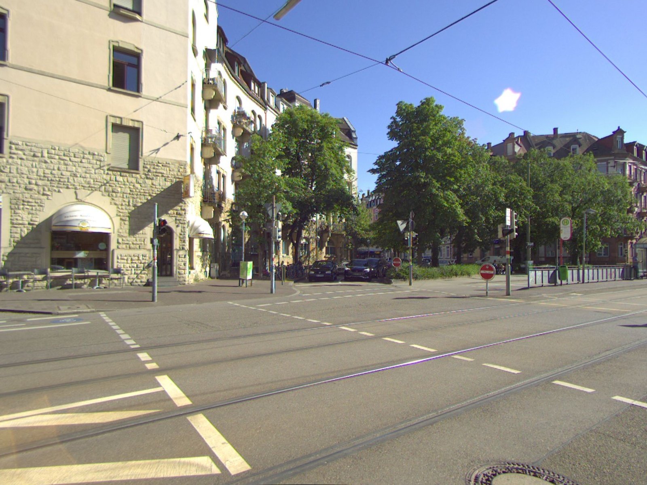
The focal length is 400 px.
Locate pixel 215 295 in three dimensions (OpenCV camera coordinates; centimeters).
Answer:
(-411, 191, 1488)

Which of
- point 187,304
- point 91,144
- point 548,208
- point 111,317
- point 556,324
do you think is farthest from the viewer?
point 548,208

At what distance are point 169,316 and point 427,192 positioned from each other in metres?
23.8

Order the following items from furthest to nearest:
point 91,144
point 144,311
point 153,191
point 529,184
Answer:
point 529,184 → point 153,191 → point 91,144 → point 144,311

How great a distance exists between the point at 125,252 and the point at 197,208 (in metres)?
6.27

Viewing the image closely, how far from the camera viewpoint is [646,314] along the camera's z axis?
33.7ft

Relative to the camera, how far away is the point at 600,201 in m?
42.9

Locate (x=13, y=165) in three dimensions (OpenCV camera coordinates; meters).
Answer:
(-12.21, -2.93, 15.19)

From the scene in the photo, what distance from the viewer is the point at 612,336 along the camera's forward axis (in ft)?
24.3

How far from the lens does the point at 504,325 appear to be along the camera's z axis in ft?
27.8

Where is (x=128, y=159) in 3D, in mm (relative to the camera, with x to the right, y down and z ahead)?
(-9042, -3718, 18072)

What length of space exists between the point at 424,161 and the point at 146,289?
21.9 metres

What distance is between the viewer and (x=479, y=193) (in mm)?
34866

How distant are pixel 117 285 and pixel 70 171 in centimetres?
509

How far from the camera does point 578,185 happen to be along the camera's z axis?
43583mm

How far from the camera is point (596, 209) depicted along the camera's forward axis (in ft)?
149

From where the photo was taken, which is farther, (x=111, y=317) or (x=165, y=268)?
(x=165, y=268)

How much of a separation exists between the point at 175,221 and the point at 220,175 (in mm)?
10649

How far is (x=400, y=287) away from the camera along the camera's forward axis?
18118 millimetres

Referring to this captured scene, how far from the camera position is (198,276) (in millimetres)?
22165

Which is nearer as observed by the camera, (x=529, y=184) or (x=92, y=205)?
(x=92, y=205)

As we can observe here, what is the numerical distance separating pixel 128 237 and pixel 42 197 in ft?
11.9

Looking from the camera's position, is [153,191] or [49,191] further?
[153,191]
